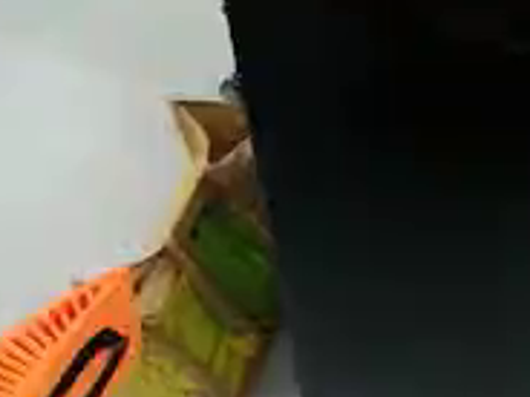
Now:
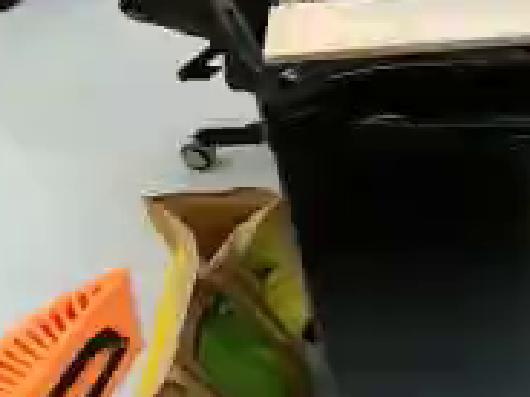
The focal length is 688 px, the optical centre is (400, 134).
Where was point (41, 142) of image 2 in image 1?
[104, 63]
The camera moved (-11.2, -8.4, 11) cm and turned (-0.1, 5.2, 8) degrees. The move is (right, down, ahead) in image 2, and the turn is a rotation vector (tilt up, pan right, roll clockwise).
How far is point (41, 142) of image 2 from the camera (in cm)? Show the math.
Same point in image 1: (104, 63)
Lens distortion: small
Corrected for the turn = (104, 63) rotated by (0.1, -5.2, -8) degrees = (19, 107)
Parallax in y = 107 - 142 = -35 px
Pixels from centre = 107 - 134 = -27 px
Depth = (focal length * move down - pixels from centre * move ahead) / parallax = (688 * (-8.4) - (-27) * 11) / (-35) = (-5779.2 - (-297)) / (-35) = -5482.2 / (-35) = 156.6 cm
